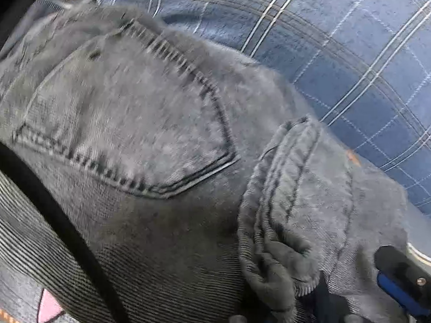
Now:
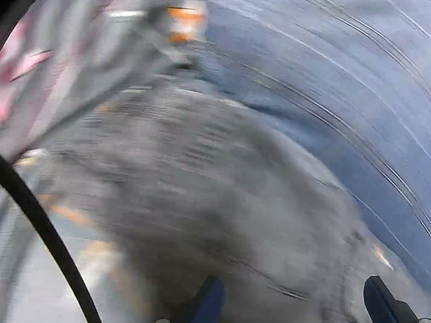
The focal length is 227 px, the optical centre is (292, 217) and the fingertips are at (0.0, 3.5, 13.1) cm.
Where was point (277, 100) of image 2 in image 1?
[185, 5]
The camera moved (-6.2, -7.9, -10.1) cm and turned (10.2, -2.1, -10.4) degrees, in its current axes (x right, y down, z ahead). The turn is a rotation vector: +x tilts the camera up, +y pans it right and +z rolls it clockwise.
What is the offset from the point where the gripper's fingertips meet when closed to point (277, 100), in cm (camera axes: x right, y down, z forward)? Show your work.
Match in image 1: (185, 5)
Lens distortion: too large to triangulate
Depth by eye ≈ 30.1 cm
Right of the camera ≈ -2.2 cm
Down from the camera ≈ -17.3 cm
Offset = (right, down, depth) − fingertips = (-2.2, -17.3, 30.1) − (0.0, 3.5, 13.1) = (-2.2, -20.8, 17.0) cm
Would the fingertips close on that exact spot? no
